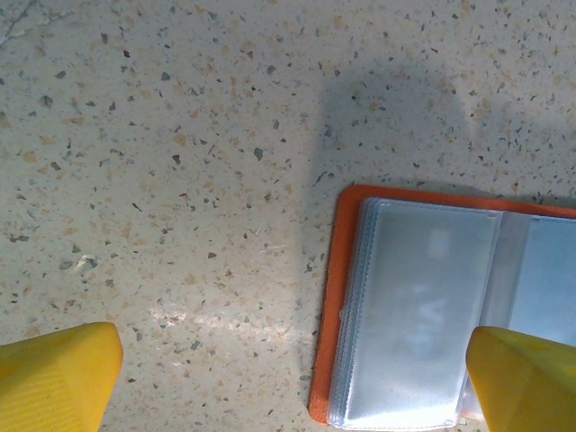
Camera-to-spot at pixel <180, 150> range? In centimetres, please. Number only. 11.8
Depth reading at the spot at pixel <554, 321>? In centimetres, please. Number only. 15.6
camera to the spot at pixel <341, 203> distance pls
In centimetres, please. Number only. 13.4
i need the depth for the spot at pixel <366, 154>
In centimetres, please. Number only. 13.4
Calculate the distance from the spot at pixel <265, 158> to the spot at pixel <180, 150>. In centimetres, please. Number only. 2.9
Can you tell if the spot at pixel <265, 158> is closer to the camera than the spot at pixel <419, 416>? yes
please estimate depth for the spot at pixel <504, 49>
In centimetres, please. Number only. 14.1
